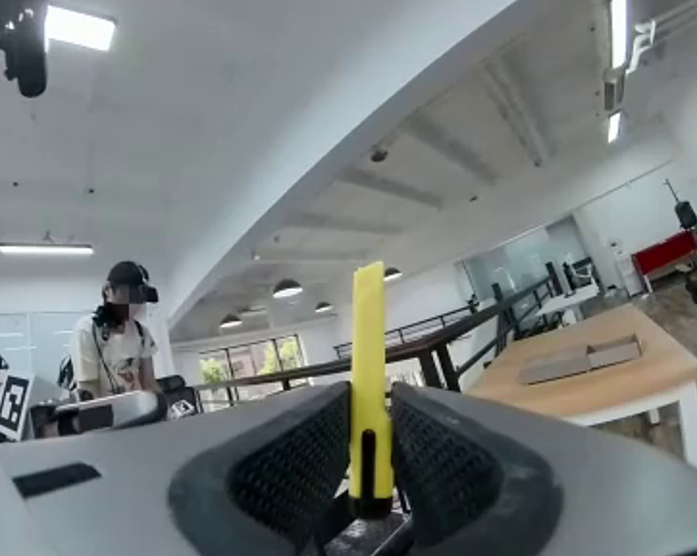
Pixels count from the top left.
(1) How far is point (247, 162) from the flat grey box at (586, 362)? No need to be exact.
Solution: 265 cm
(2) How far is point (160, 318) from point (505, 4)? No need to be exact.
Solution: 557 cm
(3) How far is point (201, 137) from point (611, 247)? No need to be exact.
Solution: 717 cm
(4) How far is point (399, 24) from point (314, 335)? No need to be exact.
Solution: 721 cm
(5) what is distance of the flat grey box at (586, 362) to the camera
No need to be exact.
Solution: 75 cm
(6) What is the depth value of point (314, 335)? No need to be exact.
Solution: 769 cm
